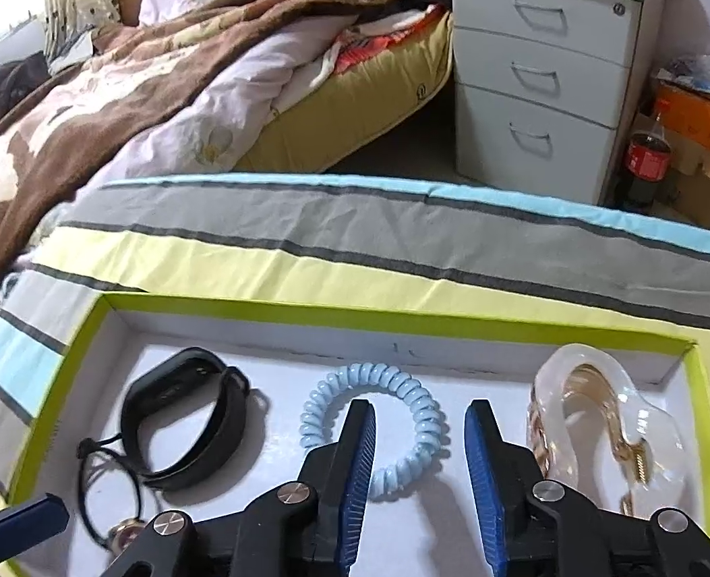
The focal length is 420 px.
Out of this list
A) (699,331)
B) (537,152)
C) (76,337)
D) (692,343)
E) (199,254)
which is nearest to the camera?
(692,343)

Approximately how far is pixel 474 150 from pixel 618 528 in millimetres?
997

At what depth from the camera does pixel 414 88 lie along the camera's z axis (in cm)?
79.6

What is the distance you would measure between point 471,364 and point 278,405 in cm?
8.1

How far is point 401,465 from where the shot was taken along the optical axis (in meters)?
0.135

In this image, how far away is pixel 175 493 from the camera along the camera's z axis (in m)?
0.148

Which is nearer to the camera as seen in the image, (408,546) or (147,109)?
(408,546)

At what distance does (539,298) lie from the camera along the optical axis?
7.07 inches

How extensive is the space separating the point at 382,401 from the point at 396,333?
2.8 centimetres

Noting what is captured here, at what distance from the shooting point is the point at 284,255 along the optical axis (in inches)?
8.89

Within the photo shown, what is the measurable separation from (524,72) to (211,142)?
61.0 centimetres

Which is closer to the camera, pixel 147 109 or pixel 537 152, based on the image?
pixel 147 109

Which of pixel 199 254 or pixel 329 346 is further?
pixel 199 254

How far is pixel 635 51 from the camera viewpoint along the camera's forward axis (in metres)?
0.527

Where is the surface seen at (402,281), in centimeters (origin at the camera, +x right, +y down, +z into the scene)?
(2.3, -0.4, 20.1)

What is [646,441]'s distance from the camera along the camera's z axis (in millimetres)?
96

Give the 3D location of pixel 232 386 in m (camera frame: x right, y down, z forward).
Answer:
(-0.050, 0.038, 0.158)

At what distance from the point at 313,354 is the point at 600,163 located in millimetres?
812

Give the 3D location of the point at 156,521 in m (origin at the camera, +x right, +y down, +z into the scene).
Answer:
(-0.042, 0.045, 0.067)

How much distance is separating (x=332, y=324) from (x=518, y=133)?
0.838 m

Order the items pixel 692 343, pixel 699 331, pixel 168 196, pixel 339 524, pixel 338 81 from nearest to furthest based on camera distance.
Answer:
pixel 339 524 → pixel 692 343 → pixel 699 331 → pixel 168 196 → pixel 338 81

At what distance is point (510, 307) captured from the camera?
18.0cm

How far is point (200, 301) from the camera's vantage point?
0.569 ft
